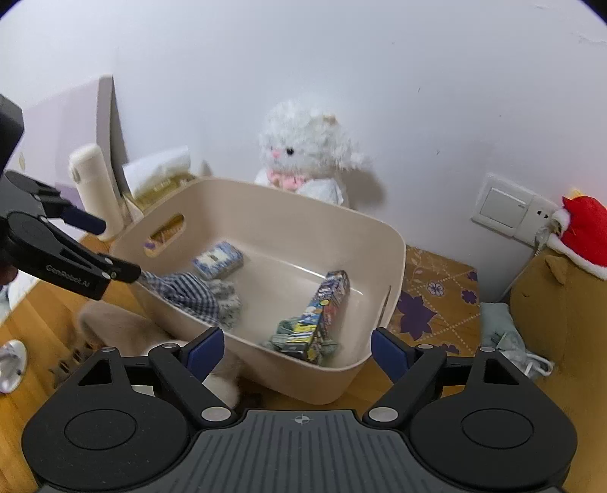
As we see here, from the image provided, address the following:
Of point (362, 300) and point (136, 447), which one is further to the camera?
point (362, 300)

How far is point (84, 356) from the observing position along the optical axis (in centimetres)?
25.4

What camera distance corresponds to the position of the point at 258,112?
0.452m

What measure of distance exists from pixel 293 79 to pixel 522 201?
0.401 m

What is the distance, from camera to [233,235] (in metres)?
0.428

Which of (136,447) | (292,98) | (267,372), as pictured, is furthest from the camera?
(292,98)

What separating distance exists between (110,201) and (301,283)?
1.284 ft

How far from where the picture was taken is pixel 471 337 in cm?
34.5

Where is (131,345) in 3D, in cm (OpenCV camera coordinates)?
(-16.2, 8.1, 23.2)

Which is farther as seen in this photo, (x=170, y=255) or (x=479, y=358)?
(x=170, y=255)

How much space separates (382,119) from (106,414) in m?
0.459

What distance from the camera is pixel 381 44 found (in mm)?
312

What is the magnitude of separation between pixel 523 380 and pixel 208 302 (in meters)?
0.317

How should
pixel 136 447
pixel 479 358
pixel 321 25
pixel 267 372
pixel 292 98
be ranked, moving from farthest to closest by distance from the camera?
pixel 292 98 > pixel 321 25 > pixel 267 372 > pixel 479 358 > pixel 136 447

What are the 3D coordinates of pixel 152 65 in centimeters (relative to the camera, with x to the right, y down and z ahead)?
(-31.9, -42.8, 44.5)

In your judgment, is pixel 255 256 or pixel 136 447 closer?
pixel 136 447

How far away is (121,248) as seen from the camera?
0.277 m

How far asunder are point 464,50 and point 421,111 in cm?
12.6

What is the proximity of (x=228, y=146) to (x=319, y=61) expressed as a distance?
24.8 centimetres

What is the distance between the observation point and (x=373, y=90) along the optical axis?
0.364 meters

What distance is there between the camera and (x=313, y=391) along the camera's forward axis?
0.761ft

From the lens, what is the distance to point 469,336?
1.134 ft

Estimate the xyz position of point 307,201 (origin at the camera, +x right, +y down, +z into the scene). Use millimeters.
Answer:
(10, -74, 345)
